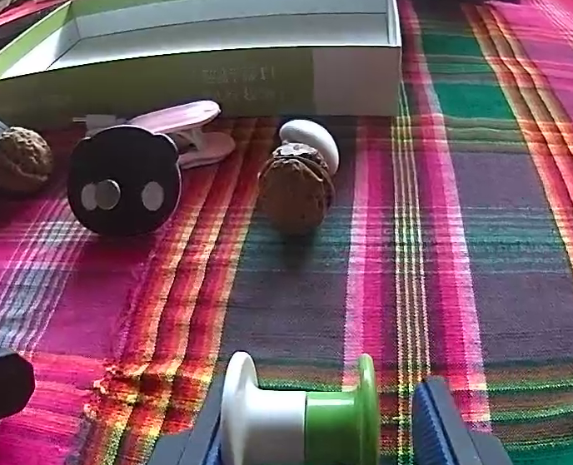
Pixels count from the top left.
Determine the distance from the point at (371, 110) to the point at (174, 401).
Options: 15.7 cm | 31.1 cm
15.7 cm
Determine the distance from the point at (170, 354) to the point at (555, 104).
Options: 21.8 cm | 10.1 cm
21.8 cm
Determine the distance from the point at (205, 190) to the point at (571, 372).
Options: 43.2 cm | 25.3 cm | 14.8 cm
14.8 cm
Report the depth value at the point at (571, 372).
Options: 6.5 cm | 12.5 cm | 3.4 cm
12.5 cm
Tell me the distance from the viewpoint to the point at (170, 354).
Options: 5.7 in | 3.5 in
5.7 in
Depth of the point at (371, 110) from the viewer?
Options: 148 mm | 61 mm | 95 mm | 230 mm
230 mm
